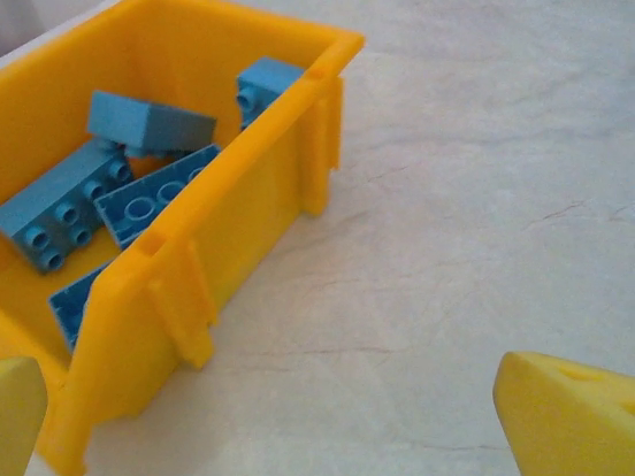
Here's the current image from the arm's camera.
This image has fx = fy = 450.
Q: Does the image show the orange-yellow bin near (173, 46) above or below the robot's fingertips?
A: above
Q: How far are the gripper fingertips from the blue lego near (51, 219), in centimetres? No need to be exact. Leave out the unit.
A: 14
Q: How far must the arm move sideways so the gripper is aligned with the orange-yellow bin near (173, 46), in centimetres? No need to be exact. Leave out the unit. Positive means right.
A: -5
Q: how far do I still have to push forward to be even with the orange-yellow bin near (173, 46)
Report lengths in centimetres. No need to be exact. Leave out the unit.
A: 18
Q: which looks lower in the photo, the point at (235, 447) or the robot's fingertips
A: the point at (235, 447)
